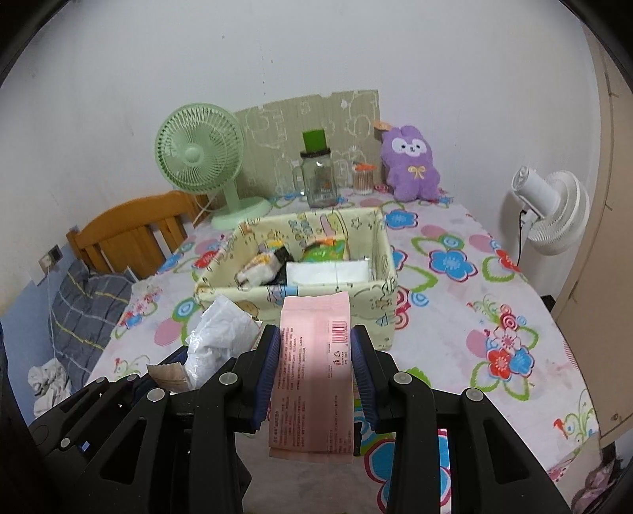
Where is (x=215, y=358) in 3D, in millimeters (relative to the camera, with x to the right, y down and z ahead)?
(-53, 46, 116)

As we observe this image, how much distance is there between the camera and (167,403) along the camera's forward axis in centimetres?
6.2

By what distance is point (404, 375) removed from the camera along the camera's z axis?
0.08 meters

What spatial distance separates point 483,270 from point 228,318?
357 mm

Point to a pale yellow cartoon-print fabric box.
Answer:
[380,253]

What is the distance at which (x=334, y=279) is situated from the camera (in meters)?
0.25

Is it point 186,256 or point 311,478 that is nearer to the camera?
point 311,478

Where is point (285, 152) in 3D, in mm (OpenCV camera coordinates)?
(-83, -333, 628)

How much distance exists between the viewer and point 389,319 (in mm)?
210

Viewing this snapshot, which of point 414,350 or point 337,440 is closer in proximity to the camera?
point 337,440

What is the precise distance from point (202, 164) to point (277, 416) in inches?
19.39

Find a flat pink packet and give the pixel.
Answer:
[315, 372]

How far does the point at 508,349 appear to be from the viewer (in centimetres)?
20.1

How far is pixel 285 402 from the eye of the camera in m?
0.10

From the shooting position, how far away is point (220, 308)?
0.13 metres

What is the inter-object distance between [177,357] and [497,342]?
0.31 metres

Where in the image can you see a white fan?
[550,210]

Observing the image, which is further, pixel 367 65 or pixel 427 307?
pixel 367 65

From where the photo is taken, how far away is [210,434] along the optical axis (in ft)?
0.17

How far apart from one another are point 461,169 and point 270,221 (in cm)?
62.7
